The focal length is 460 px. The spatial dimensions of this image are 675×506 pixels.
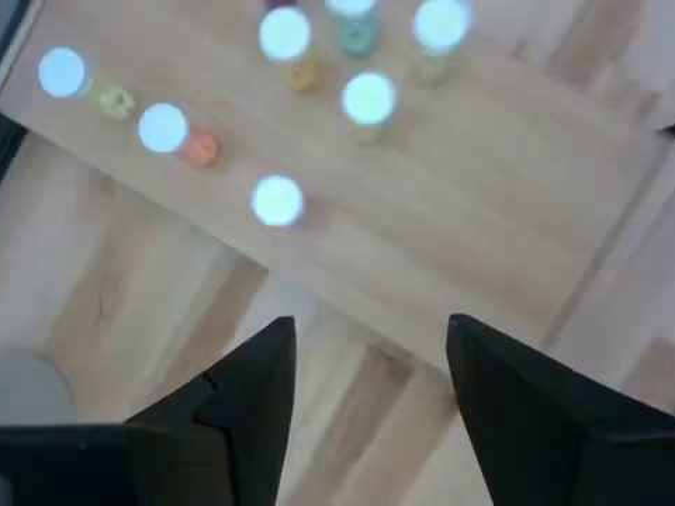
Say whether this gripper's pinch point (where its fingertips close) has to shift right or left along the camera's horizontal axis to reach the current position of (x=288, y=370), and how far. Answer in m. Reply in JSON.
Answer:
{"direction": "left", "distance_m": 0.018}

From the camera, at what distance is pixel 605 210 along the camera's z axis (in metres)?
0.28

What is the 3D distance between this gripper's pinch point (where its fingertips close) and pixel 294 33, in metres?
0.19

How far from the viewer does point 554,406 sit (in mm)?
63

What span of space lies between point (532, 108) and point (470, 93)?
0.130ft

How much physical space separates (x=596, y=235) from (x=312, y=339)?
206 mm

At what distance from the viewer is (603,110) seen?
285 mm

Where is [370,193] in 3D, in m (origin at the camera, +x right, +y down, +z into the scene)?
(0.021, -0.039, 0.296)

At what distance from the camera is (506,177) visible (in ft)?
0.95

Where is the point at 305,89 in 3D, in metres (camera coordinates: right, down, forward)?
(-0.021, -0.106, 0.294)

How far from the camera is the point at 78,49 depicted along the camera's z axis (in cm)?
31.0

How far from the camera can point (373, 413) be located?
1.128 ft

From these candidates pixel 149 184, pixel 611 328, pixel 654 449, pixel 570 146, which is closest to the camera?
pixel 654 449

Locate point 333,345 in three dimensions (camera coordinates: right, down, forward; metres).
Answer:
(-0.003, 0.070, 0.345)

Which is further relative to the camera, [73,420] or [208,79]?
[73,420]

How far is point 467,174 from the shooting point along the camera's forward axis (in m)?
0.29

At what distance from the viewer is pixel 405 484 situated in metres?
0.34

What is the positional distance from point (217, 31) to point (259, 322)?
20.8cm

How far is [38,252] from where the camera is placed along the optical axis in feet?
1.19

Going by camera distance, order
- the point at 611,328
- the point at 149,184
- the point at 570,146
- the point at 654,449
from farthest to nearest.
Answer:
the point at 611,328, the point at 149,184, the point at 570,146, the point at 654,449

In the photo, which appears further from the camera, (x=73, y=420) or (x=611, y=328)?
(x=73, y=420)

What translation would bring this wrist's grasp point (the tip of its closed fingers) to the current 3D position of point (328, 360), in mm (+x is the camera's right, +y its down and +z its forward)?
(-15, 62, 236)

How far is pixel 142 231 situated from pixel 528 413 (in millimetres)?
341

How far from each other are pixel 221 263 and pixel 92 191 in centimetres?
12.0

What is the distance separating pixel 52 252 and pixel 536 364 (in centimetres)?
38.7

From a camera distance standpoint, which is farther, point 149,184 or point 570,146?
point 149,184

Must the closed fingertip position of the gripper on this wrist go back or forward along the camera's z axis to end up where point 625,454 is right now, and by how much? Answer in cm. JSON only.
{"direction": "back", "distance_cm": 5.9}
